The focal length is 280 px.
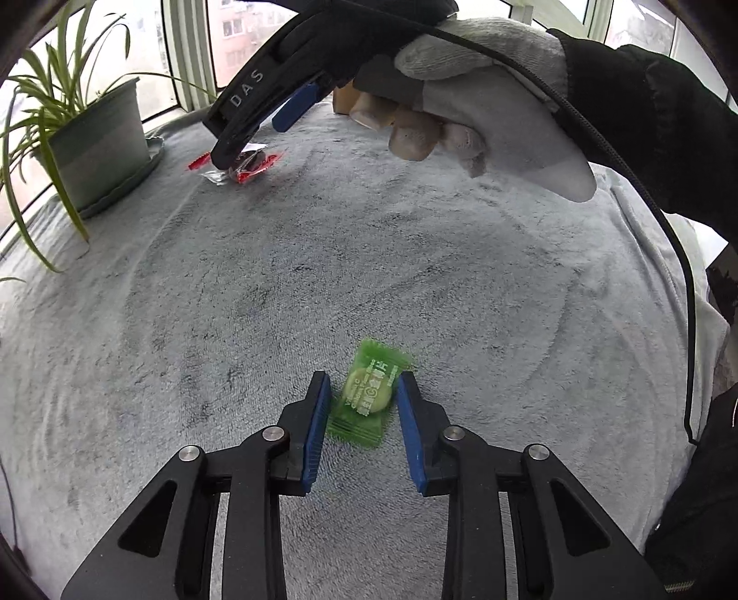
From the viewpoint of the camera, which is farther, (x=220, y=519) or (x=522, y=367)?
(x=522, y=367)

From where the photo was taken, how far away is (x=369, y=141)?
0.247m

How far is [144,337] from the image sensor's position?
0.127m

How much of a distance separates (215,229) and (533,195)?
27.6cm

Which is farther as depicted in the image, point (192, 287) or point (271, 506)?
point (192, 287)

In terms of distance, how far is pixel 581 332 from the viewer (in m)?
0.145

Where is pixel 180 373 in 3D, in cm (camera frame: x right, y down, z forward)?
(-9.3, 3.4, 12.0)

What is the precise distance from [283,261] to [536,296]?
0.520ft

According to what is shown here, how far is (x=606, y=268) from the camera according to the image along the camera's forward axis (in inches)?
7.09

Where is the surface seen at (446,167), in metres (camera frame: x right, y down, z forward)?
(0.076, -0.127, 0.230)

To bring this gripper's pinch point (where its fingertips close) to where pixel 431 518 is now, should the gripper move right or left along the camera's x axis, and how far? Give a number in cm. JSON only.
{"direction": "right", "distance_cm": 2.9}

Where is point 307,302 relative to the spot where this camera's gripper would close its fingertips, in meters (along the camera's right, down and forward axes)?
(-0.029, -0.037, 0.016)

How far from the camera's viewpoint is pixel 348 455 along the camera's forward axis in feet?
0.353

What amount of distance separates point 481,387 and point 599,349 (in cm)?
10.1

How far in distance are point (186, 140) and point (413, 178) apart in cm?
28.8

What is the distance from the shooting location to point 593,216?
0.222m

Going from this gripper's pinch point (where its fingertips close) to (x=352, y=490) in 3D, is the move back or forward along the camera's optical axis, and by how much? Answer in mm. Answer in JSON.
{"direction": "back", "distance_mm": 31}

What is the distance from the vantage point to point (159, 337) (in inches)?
5.06

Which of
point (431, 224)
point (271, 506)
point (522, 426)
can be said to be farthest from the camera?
point (431, 224)

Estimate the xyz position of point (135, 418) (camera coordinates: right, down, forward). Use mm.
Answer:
(-118, 58, 103)

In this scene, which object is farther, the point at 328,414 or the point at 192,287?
the point at 192,287

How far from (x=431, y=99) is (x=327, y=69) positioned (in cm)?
4.8

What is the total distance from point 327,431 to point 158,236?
0.601 feet

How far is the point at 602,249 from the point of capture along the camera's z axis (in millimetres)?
194

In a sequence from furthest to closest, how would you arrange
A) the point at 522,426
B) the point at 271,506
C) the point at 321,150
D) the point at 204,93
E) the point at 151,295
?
1. the point at 204,93
2. the point at 321,150
3. the point at 151,295
4. the point at 522,426
5. the point at 271,506

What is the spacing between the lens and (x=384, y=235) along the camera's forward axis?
17.5 centimetres

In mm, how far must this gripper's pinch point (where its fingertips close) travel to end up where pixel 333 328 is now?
29
